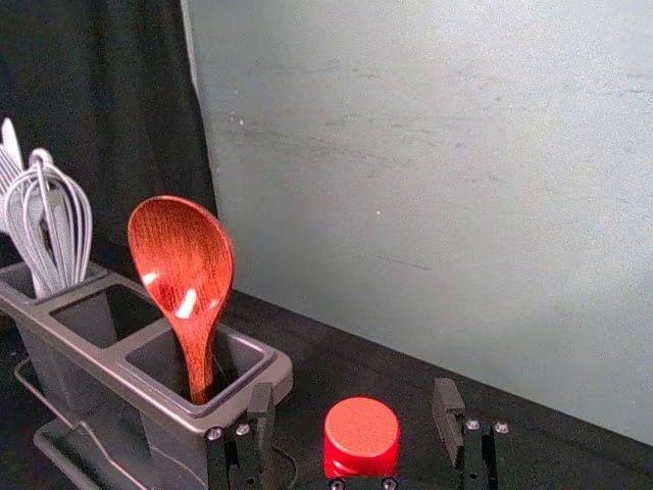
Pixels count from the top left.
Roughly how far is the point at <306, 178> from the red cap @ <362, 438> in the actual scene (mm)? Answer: 687 mm.
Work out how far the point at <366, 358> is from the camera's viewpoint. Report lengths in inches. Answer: 17.4 in.
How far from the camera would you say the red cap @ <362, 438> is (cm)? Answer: 14.9 cm.
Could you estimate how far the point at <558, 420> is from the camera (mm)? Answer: 362 mm.
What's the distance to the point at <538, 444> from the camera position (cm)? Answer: 33.8 cm.
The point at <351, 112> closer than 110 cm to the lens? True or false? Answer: True.
